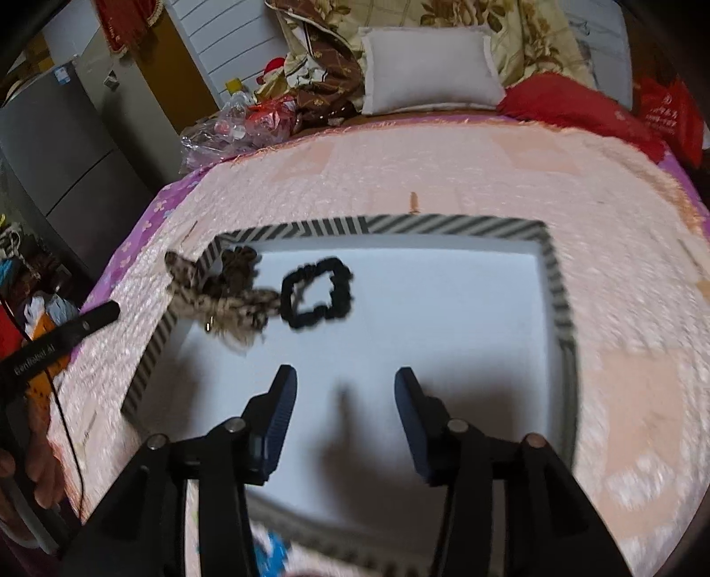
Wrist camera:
> How wide does the black scrunchie measure?
(A) 35 mm
(B) 57 mm
B
> How far away from the viewer does the black scrunchie sit?
(A) 65 mm
(B) 205 mm
(C) 116 mm
(D) 37 mm
B
